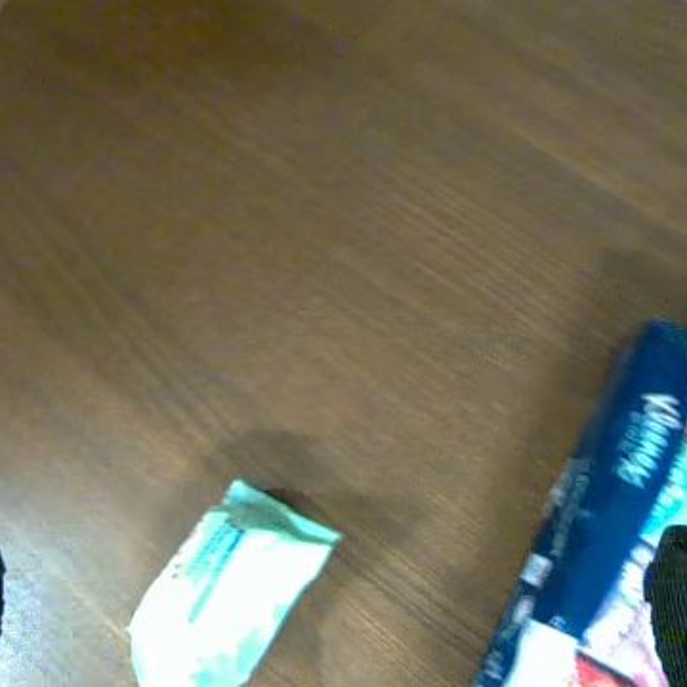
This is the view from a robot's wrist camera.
### how much distance between gripper fingers and the long Kleenex tissue multipack at (672, 464)
232 millimetres

### How far should the hand move laterally to line up with the teal packet?
left 62 millimetres

### What forward distance along the tool axis separates the fingertips from the teal packet?
141 millimetres

### Which way, up or down in the wrist camera picture, should the jaws move so they point straight at the teal packet?
down

